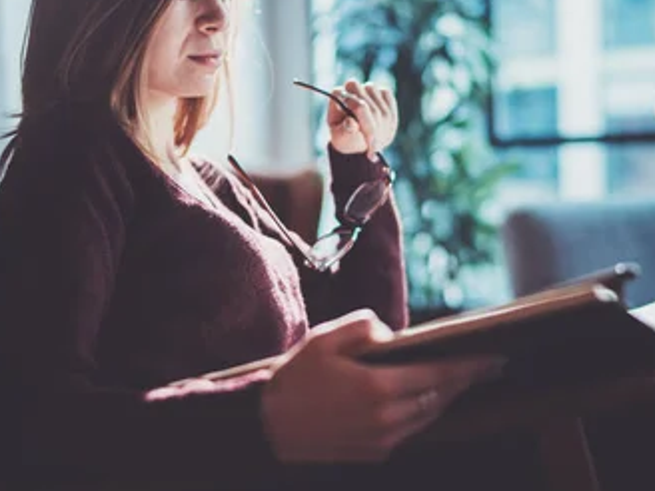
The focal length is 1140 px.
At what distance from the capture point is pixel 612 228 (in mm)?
2441

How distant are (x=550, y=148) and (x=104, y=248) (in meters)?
2.99

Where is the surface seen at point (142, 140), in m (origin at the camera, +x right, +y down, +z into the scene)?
(-0.20, -0.11, 1.24)

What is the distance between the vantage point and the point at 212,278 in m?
1.16

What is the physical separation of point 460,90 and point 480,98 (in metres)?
0.07

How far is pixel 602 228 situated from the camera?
243 cm

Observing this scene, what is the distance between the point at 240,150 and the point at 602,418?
2.70m

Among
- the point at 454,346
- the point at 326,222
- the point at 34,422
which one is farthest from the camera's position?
the point at 326,222

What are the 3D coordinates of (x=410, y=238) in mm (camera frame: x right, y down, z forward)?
(268, -23, 3678)

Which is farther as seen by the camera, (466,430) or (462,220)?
(462,220)

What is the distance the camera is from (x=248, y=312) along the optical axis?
3.92 feet

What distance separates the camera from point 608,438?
1.19 m

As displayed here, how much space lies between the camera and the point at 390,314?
1540 mm

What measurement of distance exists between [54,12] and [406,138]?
97.2 inches

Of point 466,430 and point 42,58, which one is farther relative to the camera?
point 42,58

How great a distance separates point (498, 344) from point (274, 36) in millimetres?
3474

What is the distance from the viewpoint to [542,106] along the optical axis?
4.51 metres

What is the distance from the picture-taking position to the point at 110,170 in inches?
43.8

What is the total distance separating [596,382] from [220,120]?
2.27m

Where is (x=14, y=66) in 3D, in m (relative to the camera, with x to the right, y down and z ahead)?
(-0.69, -0.40, 2.50)

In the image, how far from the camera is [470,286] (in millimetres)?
4037

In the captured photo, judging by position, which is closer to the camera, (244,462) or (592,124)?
(244,462)

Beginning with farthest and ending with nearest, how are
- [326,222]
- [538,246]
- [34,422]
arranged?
[326,222]
[538,246]
[34,422]
